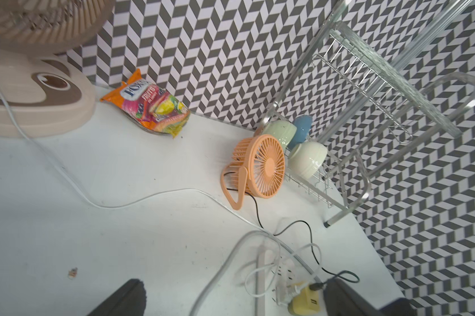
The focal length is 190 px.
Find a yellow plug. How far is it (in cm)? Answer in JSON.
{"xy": [304, 304], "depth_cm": 29.8}
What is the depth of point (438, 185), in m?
0.611
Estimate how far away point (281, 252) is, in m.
0.417
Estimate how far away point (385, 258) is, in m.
0.694
